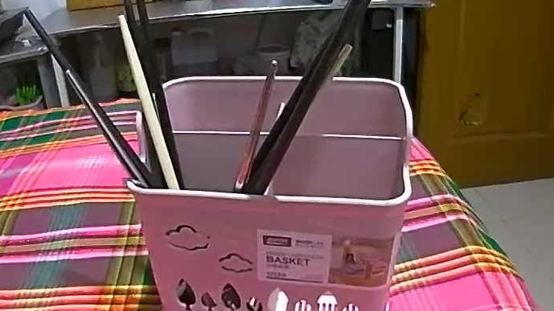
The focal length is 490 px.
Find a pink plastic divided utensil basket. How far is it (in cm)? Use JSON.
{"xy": [305, 252], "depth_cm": 24.7}
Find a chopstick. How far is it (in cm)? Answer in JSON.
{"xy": [150, 180], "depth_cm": 27.1}
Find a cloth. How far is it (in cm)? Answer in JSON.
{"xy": [9, 209], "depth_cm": 45.4}
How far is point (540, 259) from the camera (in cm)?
132.1
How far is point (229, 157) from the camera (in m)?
0.28
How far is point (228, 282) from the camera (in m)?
0.27
